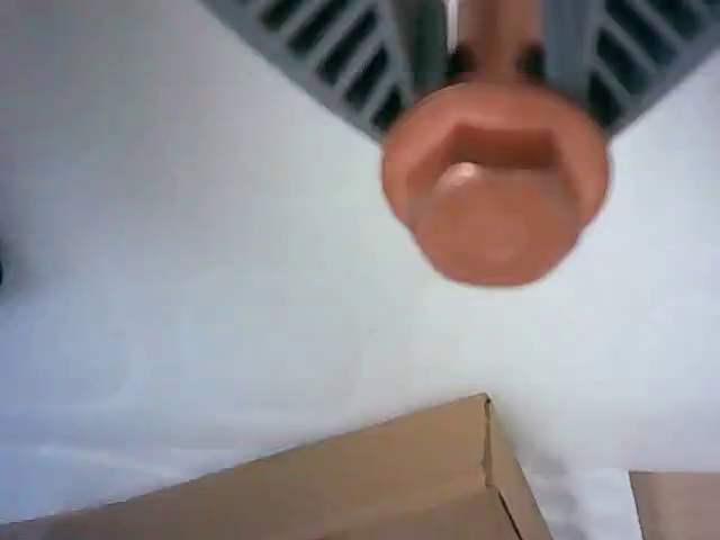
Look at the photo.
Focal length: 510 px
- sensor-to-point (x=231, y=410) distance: 10.4 inches.
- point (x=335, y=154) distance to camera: 9.1 inches.
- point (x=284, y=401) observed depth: 10.3 inches.
